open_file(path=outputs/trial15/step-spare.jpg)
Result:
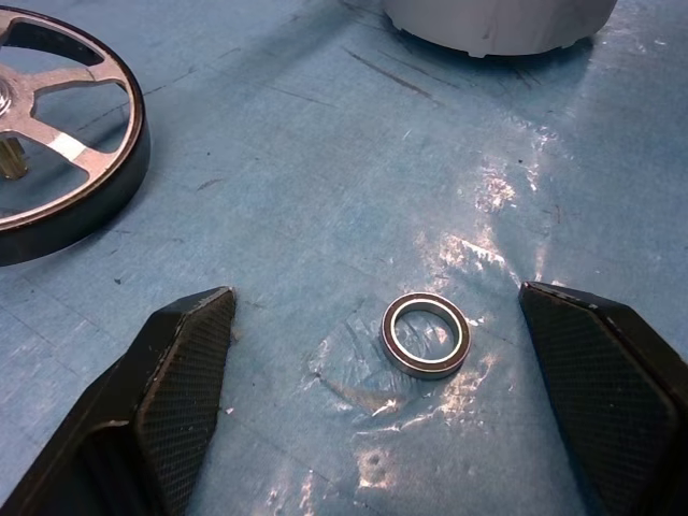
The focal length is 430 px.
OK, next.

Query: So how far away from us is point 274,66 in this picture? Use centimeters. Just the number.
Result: 17.1
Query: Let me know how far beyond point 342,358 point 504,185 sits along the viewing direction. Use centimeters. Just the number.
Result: 3.3
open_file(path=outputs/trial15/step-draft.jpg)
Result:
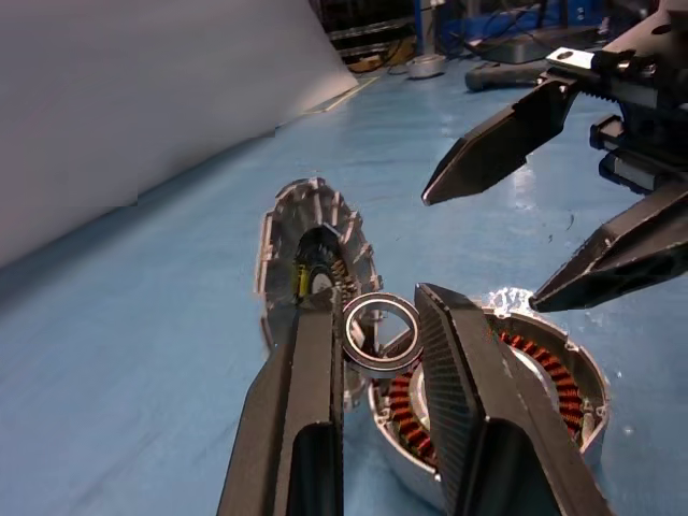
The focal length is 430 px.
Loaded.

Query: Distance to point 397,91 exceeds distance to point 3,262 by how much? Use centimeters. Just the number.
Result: 41.9
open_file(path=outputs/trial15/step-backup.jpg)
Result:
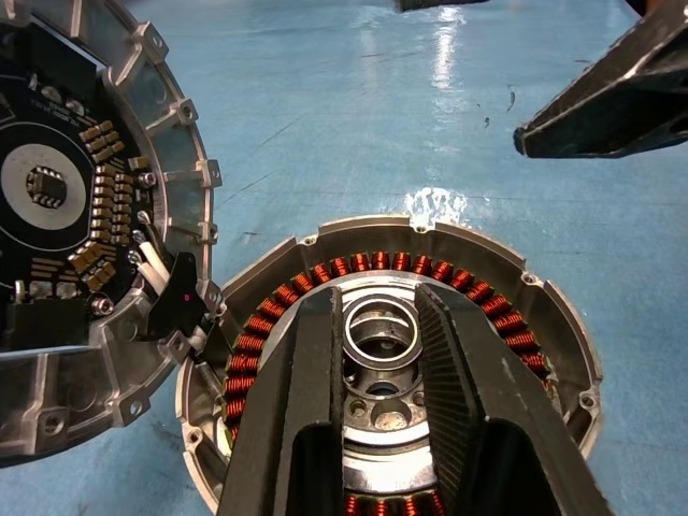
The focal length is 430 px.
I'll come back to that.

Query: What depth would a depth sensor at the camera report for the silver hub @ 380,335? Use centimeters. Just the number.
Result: 11.1
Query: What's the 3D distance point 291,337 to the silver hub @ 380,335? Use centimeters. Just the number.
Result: 3.3
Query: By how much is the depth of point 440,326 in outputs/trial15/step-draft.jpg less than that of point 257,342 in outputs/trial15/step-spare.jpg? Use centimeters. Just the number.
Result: 2.0
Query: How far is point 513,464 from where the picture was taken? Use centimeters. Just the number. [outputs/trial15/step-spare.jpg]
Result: 8.8
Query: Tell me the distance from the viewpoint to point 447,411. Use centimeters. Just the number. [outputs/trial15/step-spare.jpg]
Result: 9.4
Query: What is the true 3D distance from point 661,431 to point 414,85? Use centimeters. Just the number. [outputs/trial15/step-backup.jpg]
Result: 25.2
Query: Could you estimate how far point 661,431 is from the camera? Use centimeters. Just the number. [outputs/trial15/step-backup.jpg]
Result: 11.2
